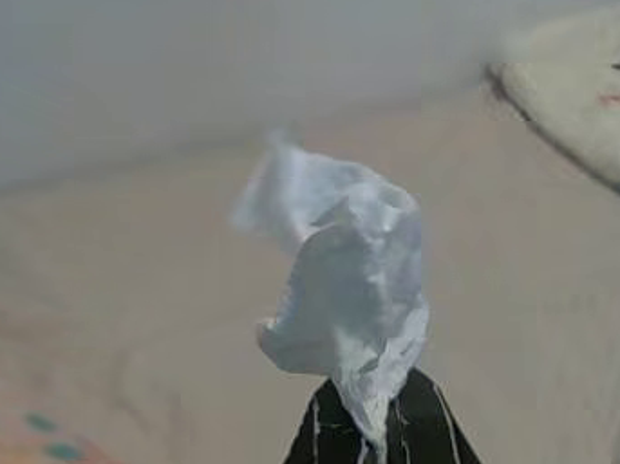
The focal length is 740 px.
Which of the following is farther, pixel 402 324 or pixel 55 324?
pixel 55 324

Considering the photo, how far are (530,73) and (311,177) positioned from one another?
101.0cm

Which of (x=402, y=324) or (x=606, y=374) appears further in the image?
(x=606, y=374)

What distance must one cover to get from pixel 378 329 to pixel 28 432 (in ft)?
1.679

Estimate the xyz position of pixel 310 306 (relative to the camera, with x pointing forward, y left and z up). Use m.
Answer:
(0.096, 0.000, -0.010)

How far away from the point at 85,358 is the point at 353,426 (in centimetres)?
69.7

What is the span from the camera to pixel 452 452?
82 mm

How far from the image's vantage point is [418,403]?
0.089m

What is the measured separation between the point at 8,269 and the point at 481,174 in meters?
0.582

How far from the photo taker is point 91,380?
28.09 inches

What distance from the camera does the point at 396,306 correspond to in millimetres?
91

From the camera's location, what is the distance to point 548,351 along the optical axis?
66.9cm

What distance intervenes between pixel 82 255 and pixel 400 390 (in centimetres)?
82.9

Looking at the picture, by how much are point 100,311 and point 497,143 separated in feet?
1.792

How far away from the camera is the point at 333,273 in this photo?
0.092m

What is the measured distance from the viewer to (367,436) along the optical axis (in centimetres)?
8.6

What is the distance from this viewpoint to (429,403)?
0.089m

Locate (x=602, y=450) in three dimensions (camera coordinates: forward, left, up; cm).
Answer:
(57.1, -22.9, -17.1)

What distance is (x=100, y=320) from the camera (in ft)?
2.572

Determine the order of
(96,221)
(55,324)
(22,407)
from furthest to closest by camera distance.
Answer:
(96,221), (55,324), (22,407)

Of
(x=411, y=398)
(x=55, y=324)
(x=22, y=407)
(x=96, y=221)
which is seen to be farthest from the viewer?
(x=96, y=221)

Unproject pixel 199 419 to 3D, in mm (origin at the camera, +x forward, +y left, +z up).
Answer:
(650, 98, -167)

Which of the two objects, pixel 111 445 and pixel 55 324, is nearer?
pixel 111 445
